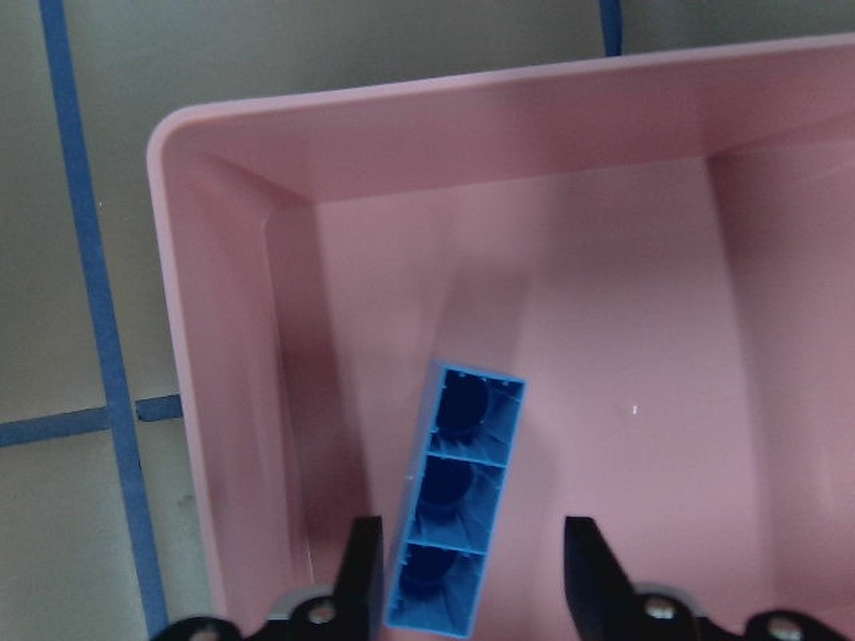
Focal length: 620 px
Does the blue block lie closer than 7 centimeters to the tips of the claw? Reply YES or NO.
NO.
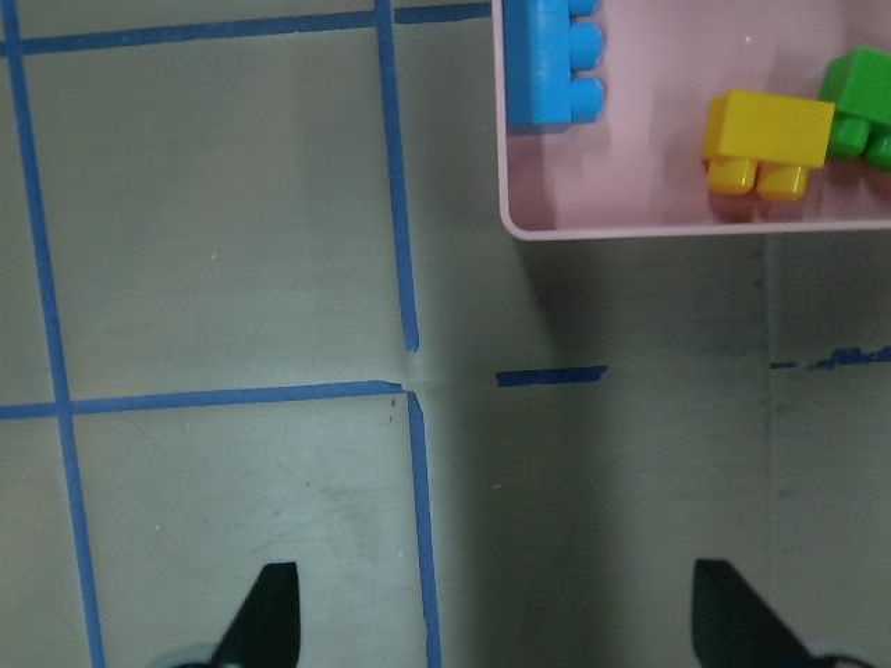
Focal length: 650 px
Does the green block located at column 858, row 77 lie closer than 60 centimeters to the tips of the claw? Reply YES or NO.
YES.
